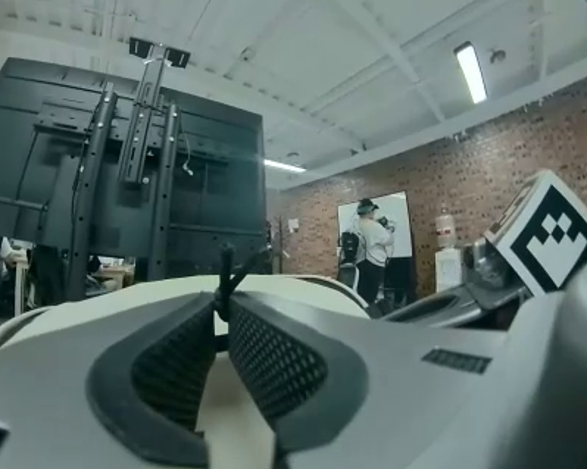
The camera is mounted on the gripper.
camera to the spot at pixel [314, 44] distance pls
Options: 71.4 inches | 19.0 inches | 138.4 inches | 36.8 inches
71.4 inches
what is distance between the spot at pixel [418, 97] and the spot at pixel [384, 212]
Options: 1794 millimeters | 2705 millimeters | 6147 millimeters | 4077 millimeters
1794 millimeters
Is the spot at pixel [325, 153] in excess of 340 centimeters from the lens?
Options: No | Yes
Yes
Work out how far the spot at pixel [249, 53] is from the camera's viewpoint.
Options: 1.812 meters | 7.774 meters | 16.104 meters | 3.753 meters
1.812 meters
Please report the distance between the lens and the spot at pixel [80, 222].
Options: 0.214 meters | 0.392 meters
0.392 meters
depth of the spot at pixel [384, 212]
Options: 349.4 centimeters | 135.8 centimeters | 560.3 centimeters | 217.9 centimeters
349.4 centimeters
